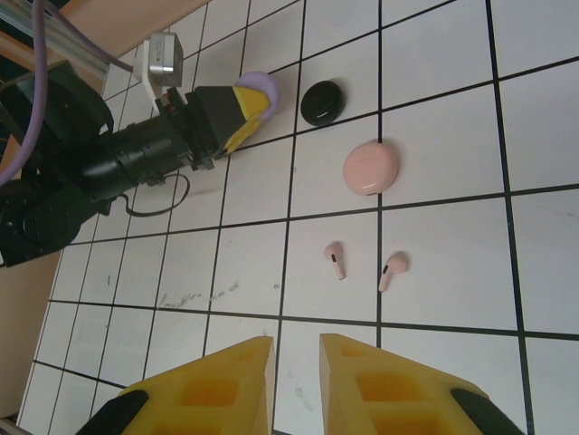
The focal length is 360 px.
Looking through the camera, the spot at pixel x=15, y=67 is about 67.9 cm away.
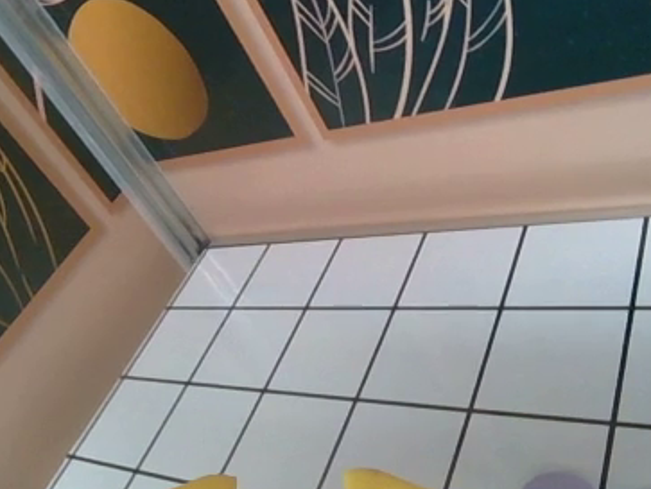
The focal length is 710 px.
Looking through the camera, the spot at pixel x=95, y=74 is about 79.0 cm away.
